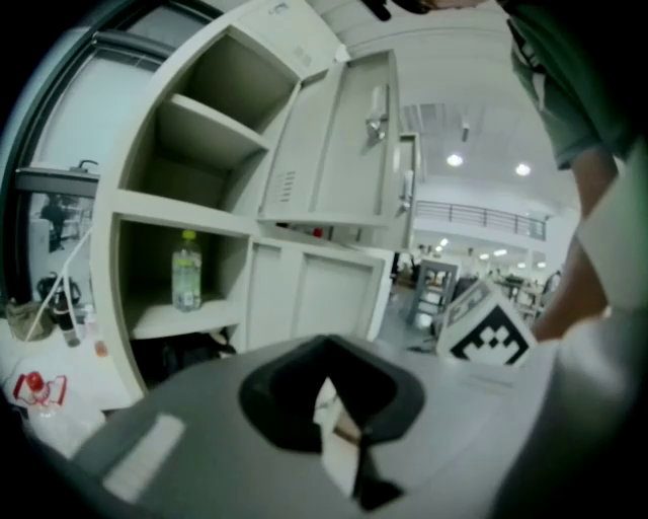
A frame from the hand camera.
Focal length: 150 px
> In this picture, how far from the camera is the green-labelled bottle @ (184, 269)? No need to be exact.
approx. 26 centimeters
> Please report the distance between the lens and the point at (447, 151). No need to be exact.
approx. 360 centimeters
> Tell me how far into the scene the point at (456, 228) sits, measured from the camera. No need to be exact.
approx. 455 centimeters
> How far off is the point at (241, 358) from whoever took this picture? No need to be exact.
approx. 7 centimeters
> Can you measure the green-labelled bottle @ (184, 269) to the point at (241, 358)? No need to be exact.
approx. 33 centimeters
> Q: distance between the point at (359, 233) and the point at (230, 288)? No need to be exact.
approx. 43 centimeters
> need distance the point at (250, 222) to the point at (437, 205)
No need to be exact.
approx. 670 centimeters
